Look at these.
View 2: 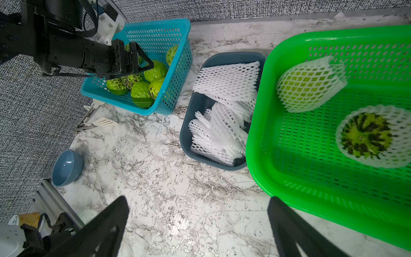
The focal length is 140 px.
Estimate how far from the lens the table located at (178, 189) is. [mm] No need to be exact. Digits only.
366
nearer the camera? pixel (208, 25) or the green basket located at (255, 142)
green basket located at (255, 142)
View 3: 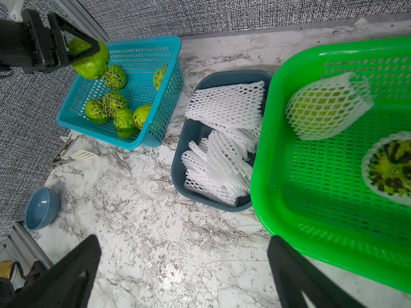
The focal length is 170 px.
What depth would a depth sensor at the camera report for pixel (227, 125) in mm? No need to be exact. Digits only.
312
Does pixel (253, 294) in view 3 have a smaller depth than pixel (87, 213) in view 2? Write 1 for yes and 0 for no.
1
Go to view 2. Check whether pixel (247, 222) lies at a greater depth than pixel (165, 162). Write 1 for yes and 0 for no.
0
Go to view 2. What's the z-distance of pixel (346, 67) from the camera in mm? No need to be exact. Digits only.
255
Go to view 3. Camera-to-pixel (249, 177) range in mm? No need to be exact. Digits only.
272
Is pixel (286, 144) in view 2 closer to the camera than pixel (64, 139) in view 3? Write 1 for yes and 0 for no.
1
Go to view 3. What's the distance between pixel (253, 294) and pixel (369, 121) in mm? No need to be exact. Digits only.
320
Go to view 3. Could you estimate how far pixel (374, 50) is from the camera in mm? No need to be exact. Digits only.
241
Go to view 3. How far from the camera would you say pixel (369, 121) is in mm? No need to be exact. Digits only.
309
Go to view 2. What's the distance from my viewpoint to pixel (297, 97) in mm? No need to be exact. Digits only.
255
